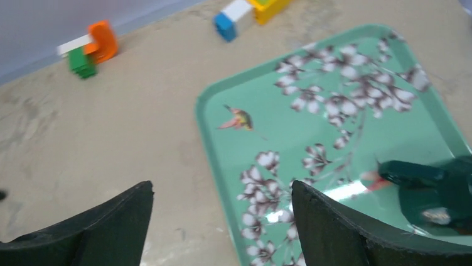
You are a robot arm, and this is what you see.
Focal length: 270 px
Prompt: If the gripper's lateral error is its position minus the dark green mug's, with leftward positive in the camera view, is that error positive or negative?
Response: positive

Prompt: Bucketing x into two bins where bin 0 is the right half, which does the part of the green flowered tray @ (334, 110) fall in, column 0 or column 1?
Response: column 0

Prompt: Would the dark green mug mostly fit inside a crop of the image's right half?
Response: yes

